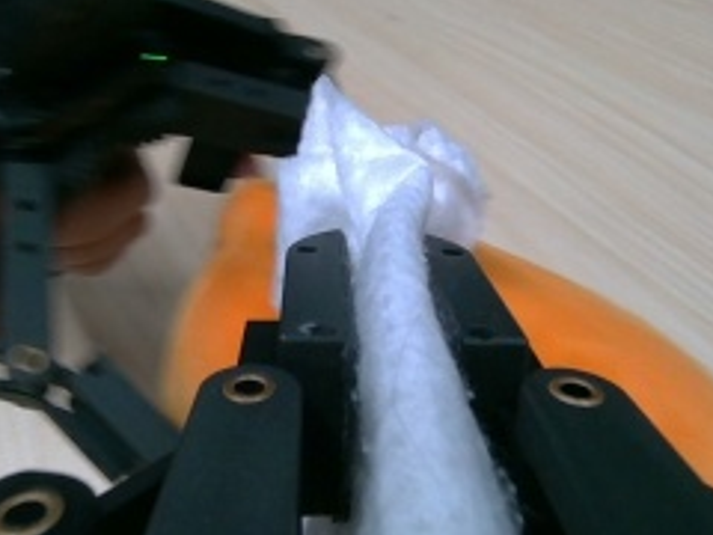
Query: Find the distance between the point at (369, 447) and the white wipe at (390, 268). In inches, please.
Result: Around 1.2 in, point to point.
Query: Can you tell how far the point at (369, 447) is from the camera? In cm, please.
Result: 7.4 cm.
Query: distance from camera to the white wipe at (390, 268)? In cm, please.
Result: Close to 9.5 cm.
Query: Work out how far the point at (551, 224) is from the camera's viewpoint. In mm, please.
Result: 284 mm or so.
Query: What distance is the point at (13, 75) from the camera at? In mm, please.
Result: Its depth is about 141 mm.
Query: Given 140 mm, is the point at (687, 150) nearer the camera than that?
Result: no
